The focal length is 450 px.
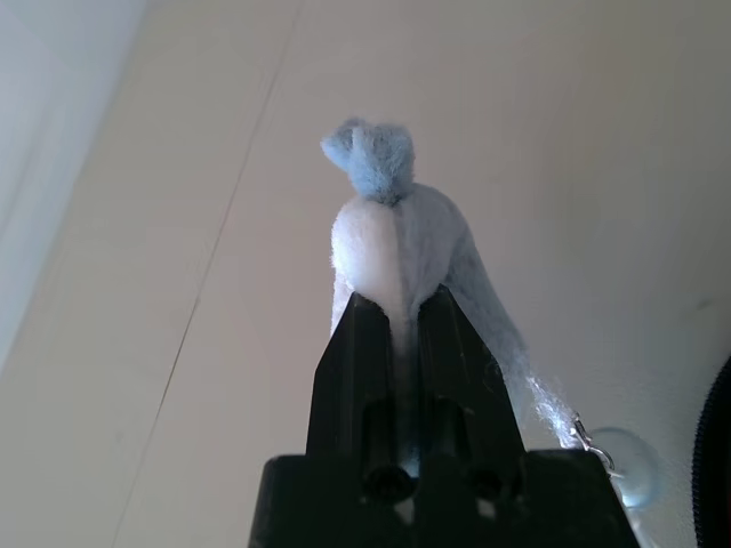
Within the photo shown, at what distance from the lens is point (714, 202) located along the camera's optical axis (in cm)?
15.3

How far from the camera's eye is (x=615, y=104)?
0.619ft

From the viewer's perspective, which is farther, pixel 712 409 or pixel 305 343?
pixel 305 343

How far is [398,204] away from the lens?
11.8cm

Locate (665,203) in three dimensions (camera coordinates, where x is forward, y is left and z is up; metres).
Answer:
(0.163, -0.108, 0.026)

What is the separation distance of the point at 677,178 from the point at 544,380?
0.088 metres

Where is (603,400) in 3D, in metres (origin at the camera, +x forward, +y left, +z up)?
(0.155, -0.082, -0.043)

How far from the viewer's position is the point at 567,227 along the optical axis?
185 millimetres

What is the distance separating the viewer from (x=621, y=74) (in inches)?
7.51

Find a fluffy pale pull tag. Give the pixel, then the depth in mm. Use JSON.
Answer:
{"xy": [394, 223], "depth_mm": 115}

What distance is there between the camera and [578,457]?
0.064 meters

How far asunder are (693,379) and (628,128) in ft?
0.330

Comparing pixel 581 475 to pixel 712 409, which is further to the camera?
pixel 712 409

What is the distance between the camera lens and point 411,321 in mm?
107

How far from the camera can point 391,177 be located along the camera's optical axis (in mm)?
116

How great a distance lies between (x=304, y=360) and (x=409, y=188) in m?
0.168

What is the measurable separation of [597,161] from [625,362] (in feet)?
0.273

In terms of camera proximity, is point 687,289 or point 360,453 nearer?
point 360,453
